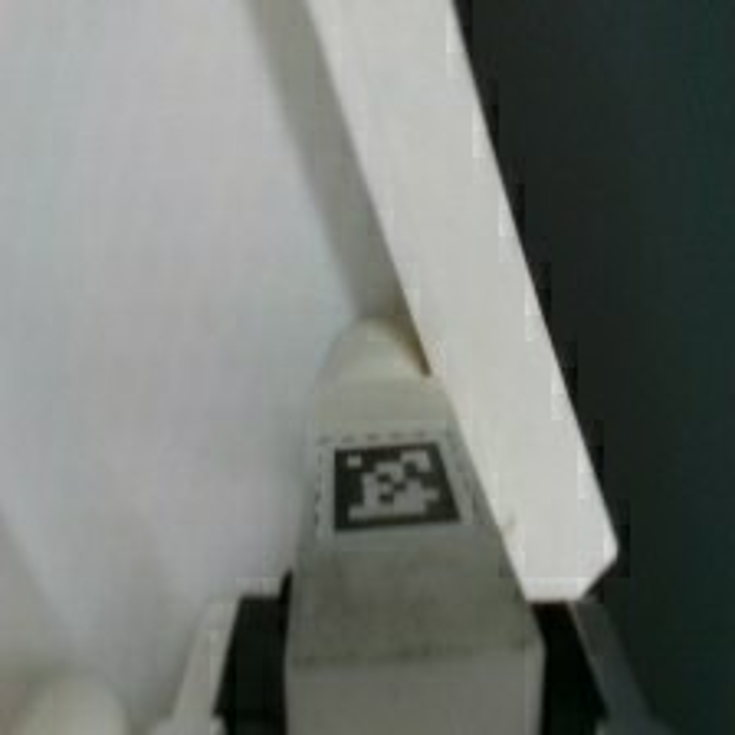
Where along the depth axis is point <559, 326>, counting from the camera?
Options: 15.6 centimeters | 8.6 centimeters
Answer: 15.6 centimeters
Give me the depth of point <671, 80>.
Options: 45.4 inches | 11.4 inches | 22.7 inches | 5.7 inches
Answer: 5.7 inches
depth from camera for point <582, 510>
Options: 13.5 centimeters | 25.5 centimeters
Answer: 13.5 centimeters
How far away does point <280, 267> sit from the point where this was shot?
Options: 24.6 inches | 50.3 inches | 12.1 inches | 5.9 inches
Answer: 5.9 inches
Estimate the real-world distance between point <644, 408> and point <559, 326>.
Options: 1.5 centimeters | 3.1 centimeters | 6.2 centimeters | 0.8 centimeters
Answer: 3.1 centimeters
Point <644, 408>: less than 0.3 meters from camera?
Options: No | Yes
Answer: Yes
